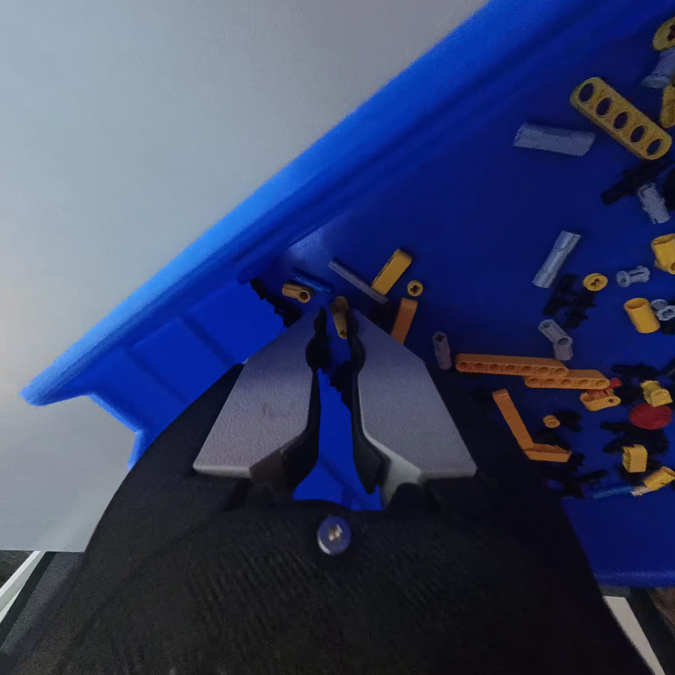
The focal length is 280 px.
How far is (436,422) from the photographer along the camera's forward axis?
75 mm

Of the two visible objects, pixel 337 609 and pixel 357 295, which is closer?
pixel 337 609

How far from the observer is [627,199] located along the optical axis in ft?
0.36

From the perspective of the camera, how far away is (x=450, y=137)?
0.356ft

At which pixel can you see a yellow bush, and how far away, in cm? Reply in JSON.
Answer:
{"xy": [415, 288], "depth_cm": 14.4}

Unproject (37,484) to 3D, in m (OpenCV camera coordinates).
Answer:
(-0.428, 0.209, 0.403)

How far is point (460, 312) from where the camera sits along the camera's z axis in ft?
0.48

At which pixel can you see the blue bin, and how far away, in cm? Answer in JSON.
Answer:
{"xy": [456, 204], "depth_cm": 12.1}

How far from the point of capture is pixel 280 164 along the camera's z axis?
0.12 m

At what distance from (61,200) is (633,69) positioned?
0.825 ft

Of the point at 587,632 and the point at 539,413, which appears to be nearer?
the point at 587,632

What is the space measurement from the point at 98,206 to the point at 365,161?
0.583 feet

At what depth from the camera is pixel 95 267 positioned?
17.2cm

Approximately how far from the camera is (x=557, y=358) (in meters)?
0.15

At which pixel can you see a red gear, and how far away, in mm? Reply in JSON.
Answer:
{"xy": [652, 416], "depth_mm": 153}

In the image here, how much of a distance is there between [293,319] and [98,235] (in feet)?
0.39

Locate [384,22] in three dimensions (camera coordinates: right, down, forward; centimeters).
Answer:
(1.6, -10.6, 9.5)

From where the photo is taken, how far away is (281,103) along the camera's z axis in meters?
0.11

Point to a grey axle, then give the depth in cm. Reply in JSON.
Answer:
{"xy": [356, 282], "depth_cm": 14.3}

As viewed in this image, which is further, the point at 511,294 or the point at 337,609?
the point at 511,294

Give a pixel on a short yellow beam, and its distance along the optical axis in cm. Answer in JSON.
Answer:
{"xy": [391, 271], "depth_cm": 13.5}

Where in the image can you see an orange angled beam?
(518, 431)
